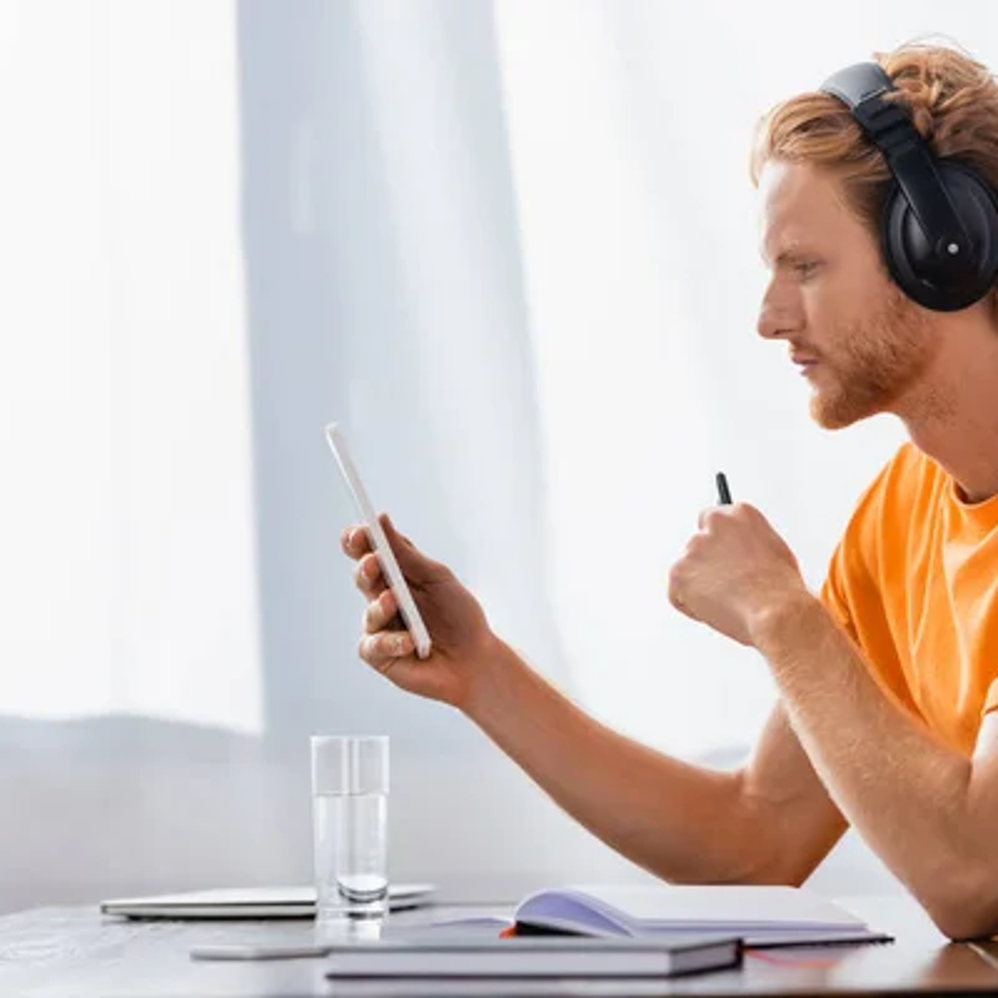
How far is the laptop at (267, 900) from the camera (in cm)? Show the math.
Edges: (101, 908), (433, 898)
Actual size ≈ 24.0 cm
Size in the image = √((433 - 101)² + (908 - 898)²) = 332 px
Focal length ≈ 3630 px
Distance from the camera = focal length × actual size / size in the image = 3630 × 24.0 / 332 = 262.4 cm
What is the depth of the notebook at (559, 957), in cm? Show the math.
Edges: (329, 957), (740, 957)
Actual size ≈ 23.8 cm
Size in the image = 740 - 329 = 411 px
Distance from the camera = focal length × actual size / size in the image = 3630 × 23.8 / 411 = 210.2 cm
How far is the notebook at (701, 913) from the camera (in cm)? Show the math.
Edges: (513, 915), (858, 917)
Actual size ≈ 21.5 cm
Size in the image = √((858 - 513)² + (917 - 915)²) = 345 px
Distance from the camera = focal length × actual size / size in the image = 3630 × 21.5 / 345 = 226.2 cm
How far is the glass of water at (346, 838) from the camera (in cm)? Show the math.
Edges: (351, 735), (350, 935)
Actual size ≈ 13.9 cm
Size in the image = √((351 - 350)² + (935 - 735)²) = 200 px
Distance from the camera = focal length × actual size / size in the image = 3630 × 13.9 / 200 = 252.3 cm
